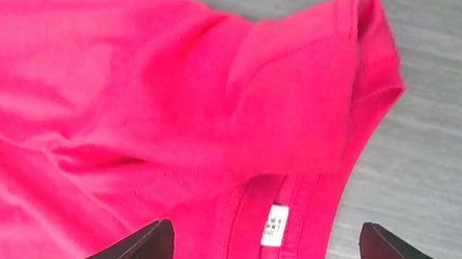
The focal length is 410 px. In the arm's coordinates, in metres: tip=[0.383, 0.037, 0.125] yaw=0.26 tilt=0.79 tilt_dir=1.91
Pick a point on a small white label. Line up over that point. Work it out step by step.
Small white label: at (274, 231)
Spot straight below the gripper: (280, 195)
Gap right in the image ≈ -0.003 m
Gap up in the image ≈ -0.022 m
Image right, in the arm's axes = (cos(yaw), sin(yaw)) = (cos(0.26), sin(0.26)) = (0.966, 0.257)
Image up, in the arm's axes = (-sin(yaw), cos(yaw)) = (-0.257, 0.966)
Move = gap right * image right + gap up * image up = -0.003 * (0.966, 0.257) + (-0.022) * (-0.257, 0.966) = (0.003, -0.022) m
New position = tip + move = (0.383, 0.037) + (0.003, -0.022) = (0.386, 0.015) m
Length of the move = sqrt(0.003^2 + (-0.022)^2) = 0.022 m
Lined up before moving (within 0.02 m)? 0.022 >= 0.02, so no
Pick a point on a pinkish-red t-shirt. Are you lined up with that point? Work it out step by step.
Pinkish-red t-shirt: at (107, 108)
Spot straight below the gripper: (280, 195)
Gap right in the image ≈ -0.104 m
Gap up in the image ≈ 0.053 m
Image right, in the arm's axes = (cos(yaw), sin(yaw)) = (cos(0.26), sin(0.26)) = (0.966, 0.257)
Image up, in the arm's axes = (-sin(yaw), cos(yaw)) = (-0.257, 0.966)
Move = gap right * image right + gap up * image up = -0.104 * (0.966, 0.257) + 0.053 * (-0.257, 0.966) = (-0.114, 0.024) m
New position = tip + move = (0.383, 0.037) + (-0.114, 0.024) = (0.269, 0.061) m
Length of the move = sqrt((-0.114)^2 + 0.024^2) = 0.116 m
Lined up (within 0.02 m)? 0.116 >= 0.02, so no
